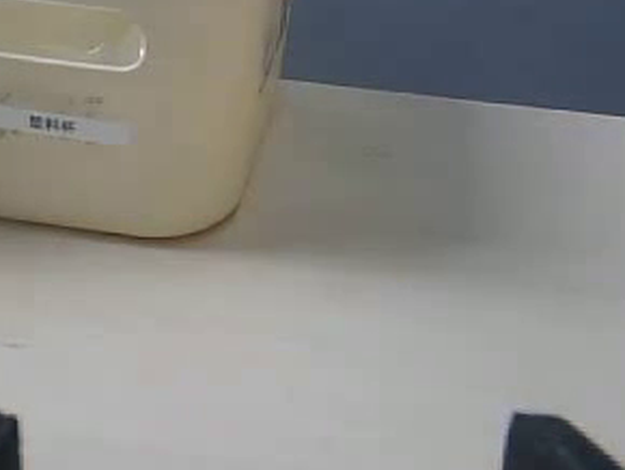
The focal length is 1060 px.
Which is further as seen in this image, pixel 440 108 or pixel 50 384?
pixel 440 108

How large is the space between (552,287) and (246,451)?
18.8cm

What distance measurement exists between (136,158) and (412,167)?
18.4 cm

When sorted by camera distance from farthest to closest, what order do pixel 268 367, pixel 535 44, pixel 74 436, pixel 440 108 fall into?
1. pixel 535 44
2. pixel 440 108
3. pixel 268 367
4. pixel 74 436

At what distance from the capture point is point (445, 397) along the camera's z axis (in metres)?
0.435

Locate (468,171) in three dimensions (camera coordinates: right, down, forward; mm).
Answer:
(89, -36, 608)

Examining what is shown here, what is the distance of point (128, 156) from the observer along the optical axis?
0.481m

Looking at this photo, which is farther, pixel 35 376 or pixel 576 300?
pixel 576 300

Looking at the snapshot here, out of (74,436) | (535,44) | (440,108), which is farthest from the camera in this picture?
(535,44)

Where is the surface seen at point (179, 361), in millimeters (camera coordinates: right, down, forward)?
(-55, 52, 438)

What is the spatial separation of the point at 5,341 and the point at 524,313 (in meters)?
0.230

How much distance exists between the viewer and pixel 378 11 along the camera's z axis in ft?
3.009

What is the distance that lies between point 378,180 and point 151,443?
0.240m

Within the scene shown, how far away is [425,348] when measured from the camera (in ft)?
1.513

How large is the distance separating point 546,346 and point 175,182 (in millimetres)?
182

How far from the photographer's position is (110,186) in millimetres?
491

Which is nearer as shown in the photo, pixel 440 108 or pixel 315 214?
pixel 315 214

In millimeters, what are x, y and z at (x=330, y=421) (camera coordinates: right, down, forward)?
(7, 72, 415)

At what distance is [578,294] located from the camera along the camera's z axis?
0.508 m

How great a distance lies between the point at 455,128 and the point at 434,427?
0.907 ft

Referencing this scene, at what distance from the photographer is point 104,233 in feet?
1.686

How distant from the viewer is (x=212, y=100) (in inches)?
18.63

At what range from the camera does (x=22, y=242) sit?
502mm
